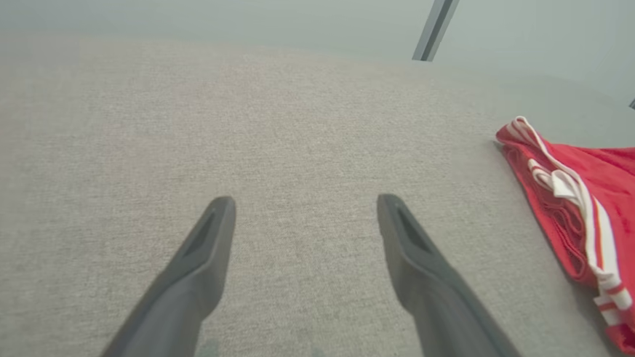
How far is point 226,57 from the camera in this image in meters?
0.35

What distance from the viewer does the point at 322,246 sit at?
193 mm

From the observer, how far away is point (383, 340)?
0.17m

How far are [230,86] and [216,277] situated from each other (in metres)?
0.24

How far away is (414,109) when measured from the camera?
0.34 metres

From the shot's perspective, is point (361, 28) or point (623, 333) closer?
point (623, 333)

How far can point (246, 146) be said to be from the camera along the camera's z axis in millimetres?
237

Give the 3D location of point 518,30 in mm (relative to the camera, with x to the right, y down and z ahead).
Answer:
(492, -362, 863)

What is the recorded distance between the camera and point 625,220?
227mm

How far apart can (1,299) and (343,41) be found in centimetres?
71.4

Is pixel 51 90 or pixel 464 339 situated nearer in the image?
pixel 464 339

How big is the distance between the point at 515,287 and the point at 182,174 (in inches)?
7.85

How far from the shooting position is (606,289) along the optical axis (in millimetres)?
199

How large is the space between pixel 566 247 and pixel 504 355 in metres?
0.21

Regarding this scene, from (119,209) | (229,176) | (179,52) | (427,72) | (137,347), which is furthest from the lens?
(427,72)

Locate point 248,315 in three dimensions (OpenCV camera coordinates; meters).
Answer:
(-0.030, 0.059, 0.160)

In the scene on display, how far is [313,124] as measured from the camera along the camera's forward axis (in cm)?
27.4

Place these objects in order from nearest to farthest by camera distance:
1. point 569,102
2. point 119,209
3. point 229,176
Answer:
point 119,209
point 229,176
point 569,102

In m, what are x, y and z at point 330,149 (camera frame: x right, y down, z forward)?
(0.009, -0.021, 0.255)

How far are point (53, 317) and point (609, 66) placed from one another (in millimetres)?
1390

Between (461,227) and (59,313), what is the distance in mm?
212

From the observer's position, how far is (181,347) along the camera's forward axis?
71 mm

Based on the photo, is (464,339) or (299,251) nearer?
(464,339)
